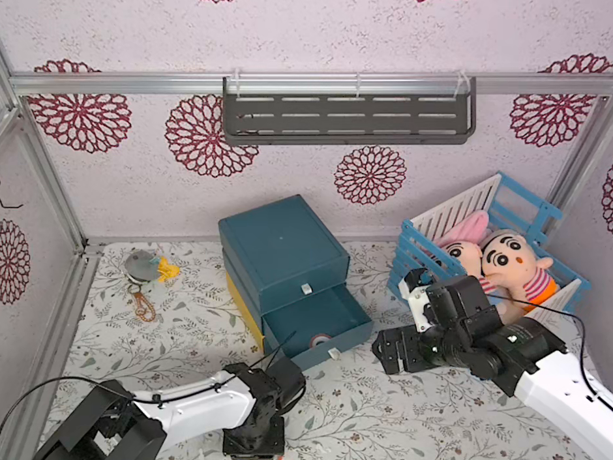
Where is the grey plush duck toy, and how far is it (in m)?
(140, 265), 1.109 m
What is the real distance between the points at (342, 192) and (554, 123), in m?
0.482
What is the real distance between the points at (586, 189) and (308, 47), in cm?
70.9
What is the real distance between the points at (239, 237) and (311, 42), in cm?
38.8
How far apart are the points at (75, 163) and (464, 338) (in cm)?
93.7
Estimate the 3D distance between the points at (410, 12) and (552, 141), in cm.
46.2
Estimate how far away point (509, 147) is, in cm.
109.9
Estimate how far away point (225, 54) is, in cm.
92.4
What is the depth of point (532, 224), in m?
1.071
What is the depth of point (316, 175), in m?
1.152
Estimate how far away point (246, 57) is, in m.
0.932
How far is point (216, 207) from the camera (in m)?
1.200
